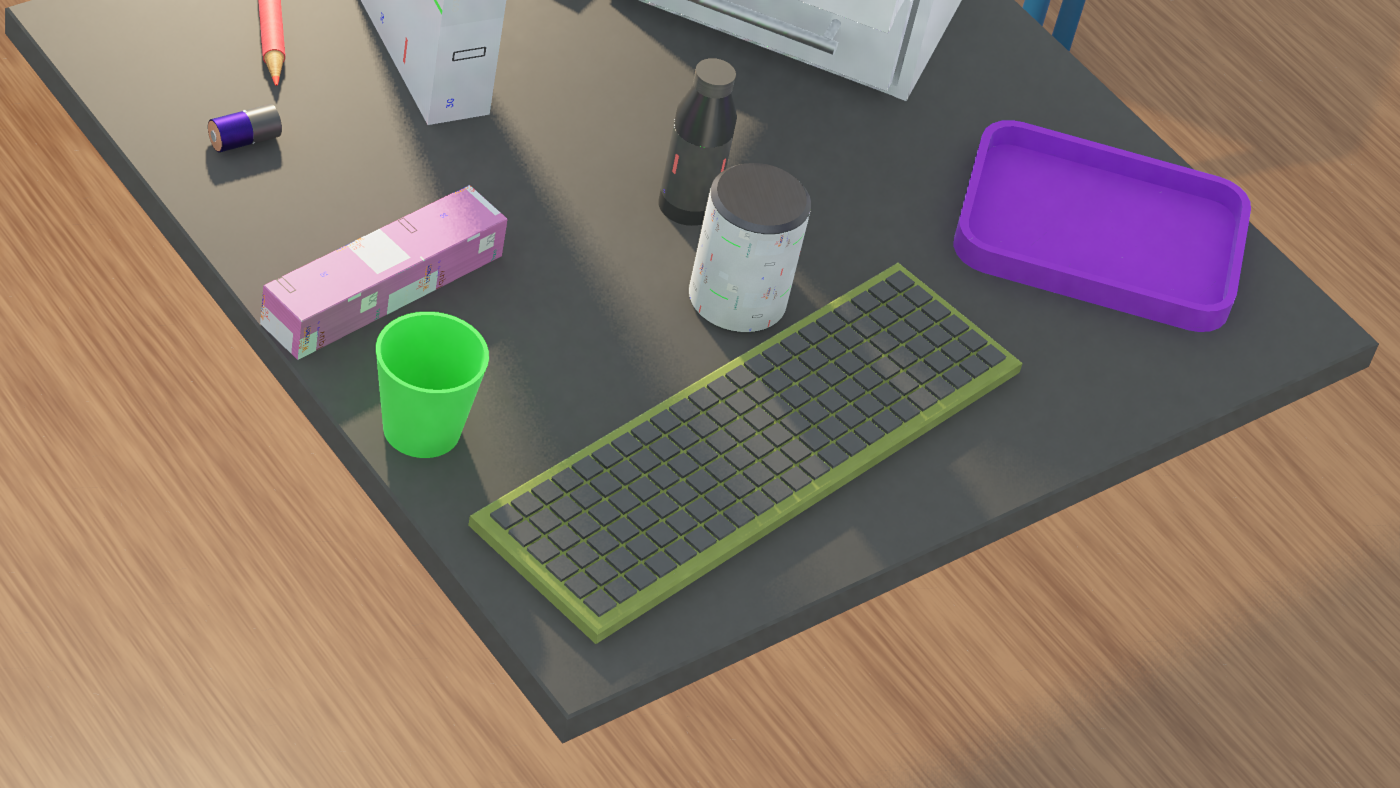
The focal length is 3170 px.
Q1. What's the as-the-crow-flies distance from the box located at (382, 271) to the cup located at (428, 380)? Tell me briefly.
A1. 0.1 metres or so.

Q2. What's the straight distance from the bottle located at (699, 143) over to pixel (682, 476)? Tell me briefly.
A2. Around 0.3 metres.

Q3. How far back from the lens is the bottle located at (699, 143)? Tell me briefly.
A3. 2.4 metres, roughly.

